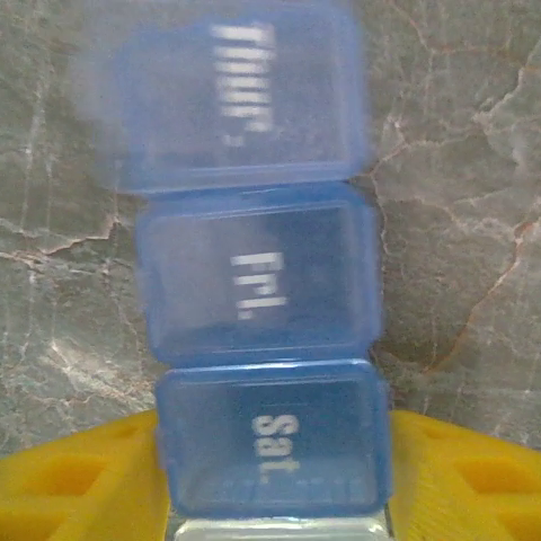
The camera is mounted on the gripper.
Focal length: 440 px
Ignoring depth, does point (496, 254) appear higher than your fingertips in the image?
Yes.
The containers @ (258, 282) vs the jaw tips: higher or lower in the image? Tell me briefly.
The containers @ (258, 282) is higher in the image.
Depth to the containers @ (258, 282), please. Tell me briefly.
Estimated at 3 inches.
